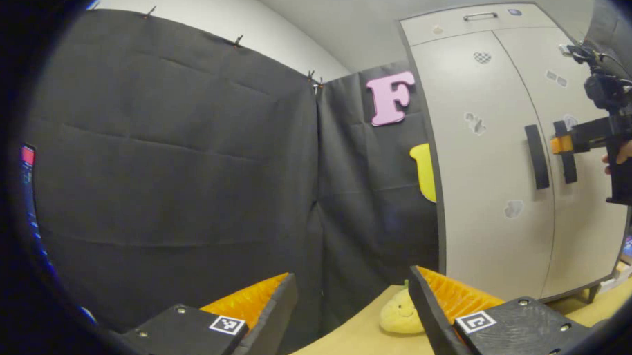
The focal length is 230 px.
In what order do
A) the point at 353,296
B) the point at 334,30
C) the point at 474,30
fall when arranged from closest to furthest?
the point at 474,30
the point at 353,296
the point at 334,30

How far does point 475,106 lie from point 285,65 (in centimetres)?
110.3

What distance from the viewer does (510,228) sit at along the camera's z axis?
1.055 feet

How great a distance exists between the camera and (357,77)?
121.8 cm

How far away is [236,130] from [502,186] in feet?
3.042

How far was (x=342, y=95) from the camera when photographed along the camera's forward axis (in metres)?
1.246

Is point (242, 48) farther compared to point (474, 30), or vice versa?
point (242, 48)

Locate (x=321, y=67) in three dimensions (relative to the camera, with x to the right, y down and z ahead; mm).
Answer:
(24, -1250, 1969)

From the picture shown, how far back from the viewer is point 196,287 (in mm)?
627

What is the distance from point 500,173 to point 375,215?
2.504 feet

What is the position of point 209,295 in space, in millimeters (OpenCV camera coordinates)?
(-420, 505, 651)

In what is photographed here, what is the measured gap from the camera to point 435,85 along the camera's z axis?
44.5 centimetres

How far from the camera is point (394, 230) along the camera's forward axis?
1011mm

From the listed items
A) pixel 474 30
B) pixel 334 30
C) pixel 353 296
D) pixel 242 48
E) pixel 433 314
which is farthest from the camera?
pixel 334 30

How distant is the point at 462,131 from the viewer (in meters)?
0.402

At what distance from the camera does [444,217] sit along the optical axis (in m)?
0.429

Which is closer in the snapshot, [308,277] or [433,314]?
[433,314]

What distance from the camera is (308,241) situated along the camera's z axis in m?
1.068

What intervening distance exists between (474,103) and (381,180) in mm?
719

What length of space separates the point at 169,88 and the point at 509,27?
1.127 m

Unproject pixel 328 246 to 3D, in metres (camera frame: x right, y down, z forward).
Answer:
(0.058, 0.439, 1.188)

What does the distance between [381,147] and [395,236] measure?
0.520 metres

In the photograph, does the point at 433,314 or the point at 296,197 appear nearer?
the point at 433,314
